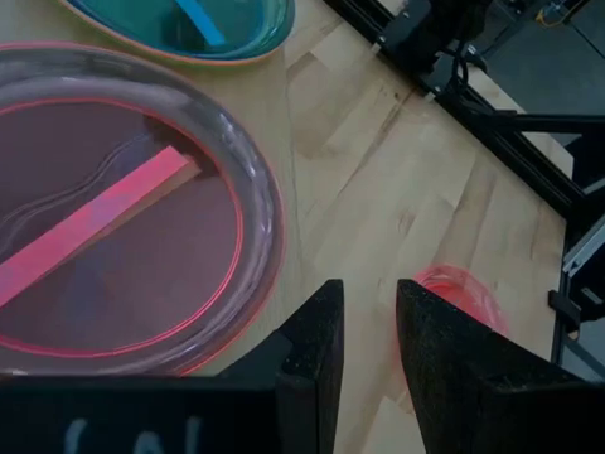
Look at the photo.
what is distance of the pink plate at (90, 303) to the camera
~162mm
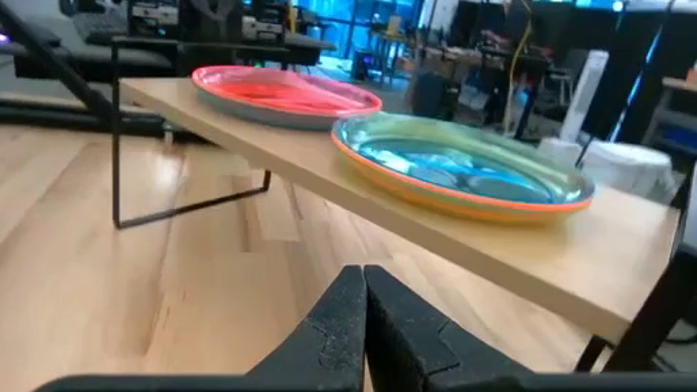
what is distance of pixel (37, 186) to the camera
~471mm
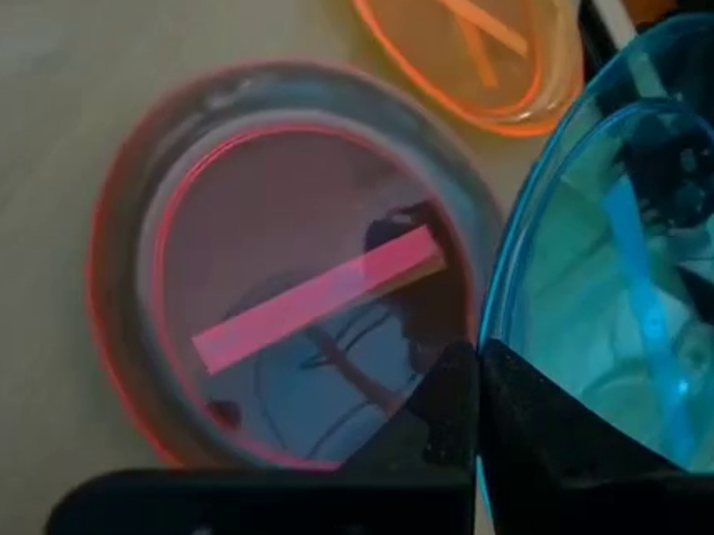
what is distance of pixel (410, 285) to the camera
~203mm
